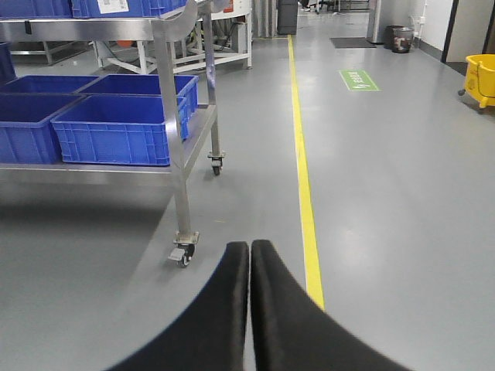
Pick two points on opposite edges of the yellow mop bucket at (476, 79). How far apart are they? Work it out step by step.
Real size ≈ 37.7 cm
Opposite edges: (476, 54), (476, 101)
Apparent size = 101 - 54 = 47 px
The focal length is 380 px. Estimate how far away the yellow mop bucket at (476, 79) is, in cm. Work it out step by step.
Distance = focal length · real size / apparent size = 380 · 37.7 / 47 = 304.8 cm
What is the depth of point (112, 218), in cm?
176.8
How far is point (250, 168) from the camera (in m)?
2.175
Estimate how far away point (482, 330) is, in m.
1.171
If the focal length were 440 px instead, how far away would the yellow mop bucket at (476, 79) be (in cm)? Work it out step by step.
Distance = focal length · real size / apparent size = 440 · 37.7 / 47 = 352.9 cm
